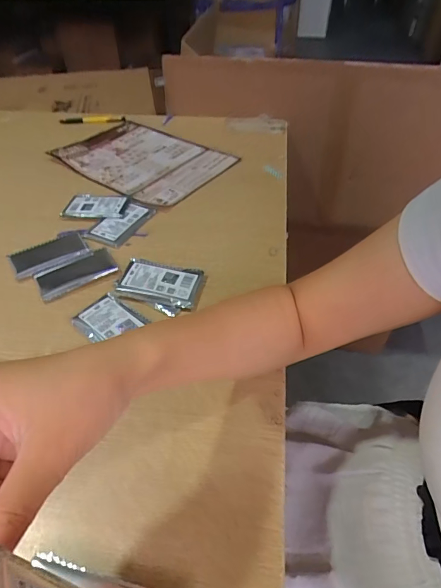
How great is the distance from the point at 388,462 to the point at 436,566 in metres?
0.089

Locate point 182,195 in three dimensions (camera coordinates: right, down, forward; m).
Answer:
(-0.061, -0.161, 0.631)

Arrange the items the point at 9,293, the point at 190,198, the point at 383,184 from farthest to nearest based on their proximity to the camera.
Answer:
the point at 383,184, the point at 190,198, the point at 9,293

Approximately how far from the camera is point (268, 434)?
0.347 metres

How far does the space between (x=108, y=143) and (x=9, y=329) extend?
0.468 meters

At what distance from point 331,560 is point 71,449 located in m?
0.329

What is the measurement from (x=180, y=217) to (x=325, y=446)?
367mm

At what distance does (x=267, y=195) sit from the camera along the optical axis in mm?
612

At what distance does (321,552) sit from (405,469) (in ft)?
0.389

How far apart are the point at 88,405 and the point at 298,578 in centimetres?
33.0

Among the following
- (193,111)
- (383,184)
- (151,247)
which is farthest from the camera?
(193,111)

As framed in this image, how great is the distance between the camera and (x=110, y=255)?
20.75 inches

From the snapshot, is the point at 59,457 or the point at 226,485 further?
the point at 226,485

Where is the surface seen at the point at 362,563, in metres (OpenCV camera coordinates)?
(0.125, 0.236, 0.341)

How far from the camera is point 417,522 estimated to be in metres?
0.337

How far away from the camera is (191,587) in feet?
0.888

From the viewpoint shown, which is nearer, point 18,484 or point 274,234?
point 18,484

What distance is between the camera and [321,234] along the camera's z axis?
95.2 cm

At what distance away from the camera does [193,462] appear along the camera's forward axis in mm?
330

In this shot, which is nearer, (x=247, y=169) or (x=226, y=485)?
(x=226, y=485)

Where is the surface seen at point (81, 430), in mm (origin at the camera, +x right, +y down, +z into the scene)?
(-64, 63, 178)

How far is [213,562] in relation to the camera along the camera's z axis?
0.921ft

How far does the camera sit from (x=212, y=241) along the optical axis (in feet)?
1.767
